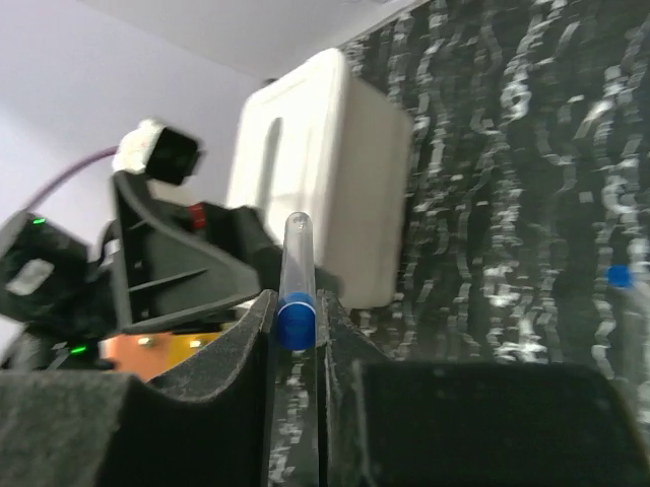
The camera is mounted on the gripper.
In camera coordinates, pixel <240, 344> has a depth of 9.3 cm.
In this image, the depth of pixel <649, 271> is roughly 33.1 cm.
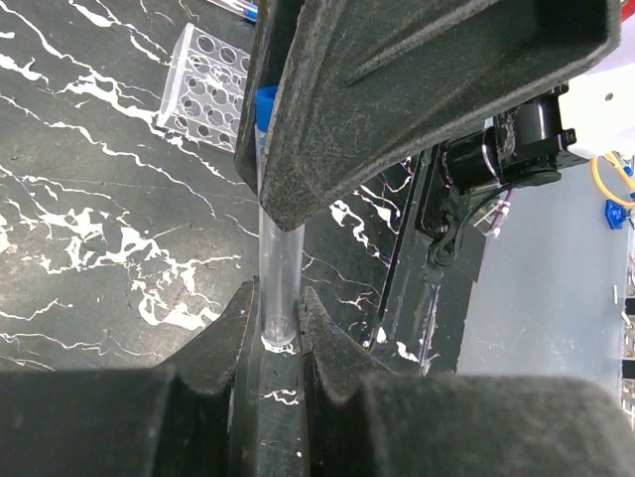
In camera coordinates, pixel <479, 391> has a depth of 3.3 cm.
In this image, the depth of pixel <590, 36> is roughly 9.1 cm.
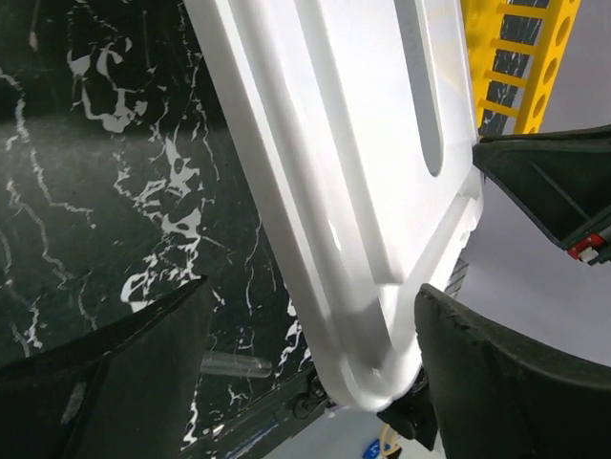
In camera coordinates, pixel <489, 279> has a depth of 70.8 cm.
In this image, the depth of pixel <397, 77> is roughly 18.3 cm.
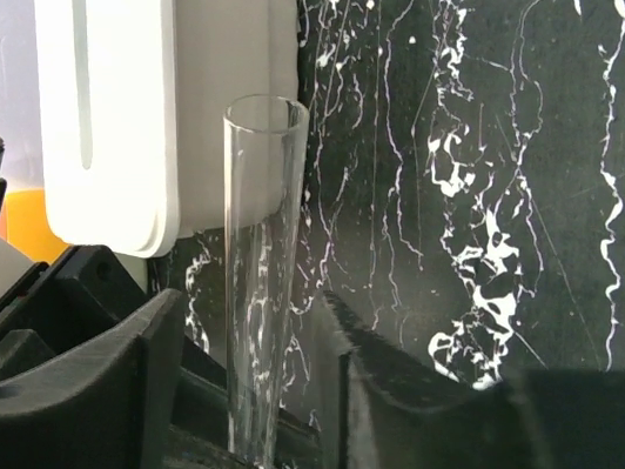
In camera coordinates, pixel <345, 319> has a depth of 12.5 cm.
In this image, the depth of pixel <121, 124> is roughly 33.5 cm.
